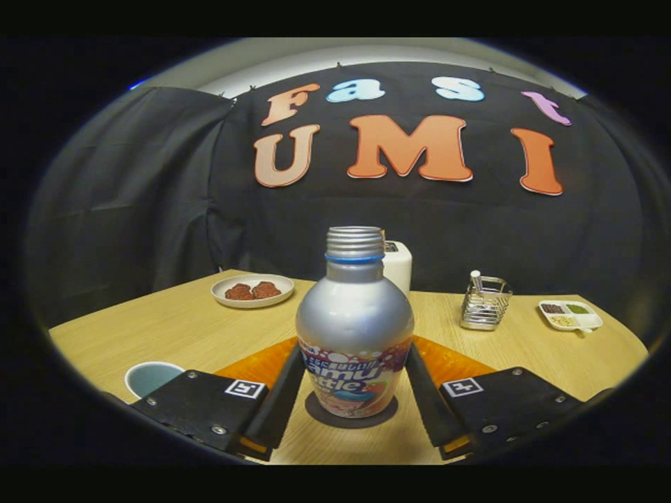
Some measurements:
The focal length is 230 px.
The light wooden table near <175, 328> — depth? Answer in a sentence. I'd say 347 mm.
Distance, pixel <230, 253> to the light wooden table near <175, 328>? Answer in a sentence. It's about 541 mm.
So how far away from us is pixel <360, 258> in this picture? Answer in a sentence. That's 103 mm.
How far is it from pixel <455, 247> over to pixel <521, 359>? Tell me briefly. roughly 438 mm
Identify the one closer to the camera: pixel <428, 297> or pixel <521, 359>. Tell me briefly. pixel <521, 359>
